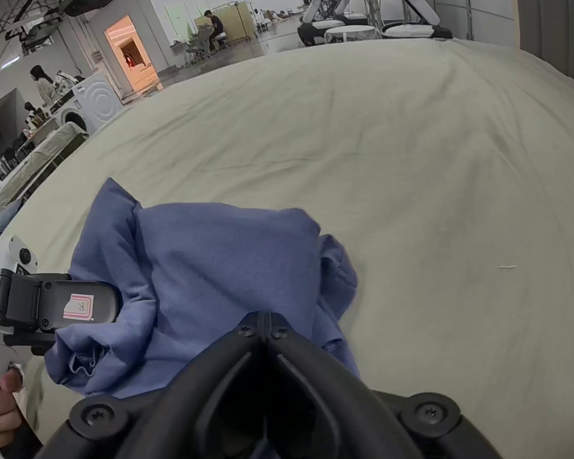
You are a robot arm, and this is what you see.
> Is the surface at (97, 65) nearer the camera than the surface at (234, 184), or is it the reverse?
the surface at (234, 184)
> Relative to the surface at (294, 136), how far back does the surface at (95, 35) sit? A rough figure will do.
3718mm
> How far off is the surface at (317, 67) from whoever took this picture? A rough figure will do.
483mm
> how far away is the surface at (95, 35) from the surface at (85, 100)
A rough figure will do.
6225mm
> Can you measure the surface at (97, 65) to the surface at (234, 184)? A rough figure will do.
8338mm
> Which is closest to the camera between the surface at (124, 330) and the surface at (85, 100)?
the surface at (124, 330)
